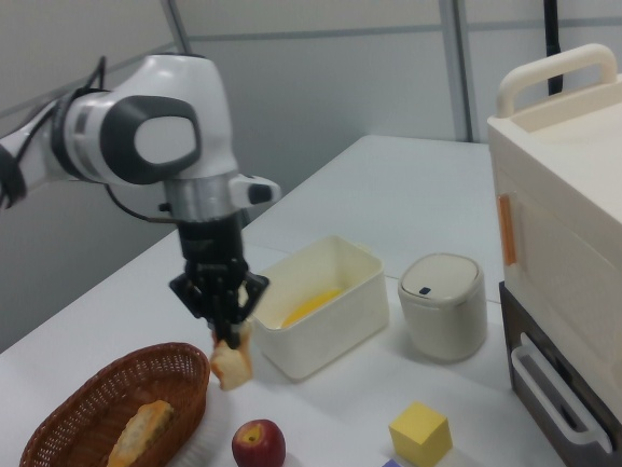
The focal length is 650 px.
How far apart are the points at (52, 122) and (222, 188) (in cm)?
19.1
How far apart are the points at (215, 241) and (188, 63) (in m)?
0.201
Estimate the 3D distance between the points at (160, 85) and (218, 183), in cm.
12.4
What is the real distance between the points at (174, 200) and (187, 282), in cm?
12.5
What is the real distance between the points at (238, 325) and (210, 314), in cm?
3.8
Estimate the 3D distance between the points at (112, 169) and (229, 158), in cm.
14.6
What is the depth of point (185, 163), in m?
0.707
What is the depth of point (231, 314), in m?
0.819
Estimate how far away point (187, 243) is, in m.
0.775
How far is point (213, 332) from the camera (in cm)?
83.8
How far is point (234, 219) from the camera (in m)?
0.785
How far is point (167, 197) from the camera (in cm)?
76.2
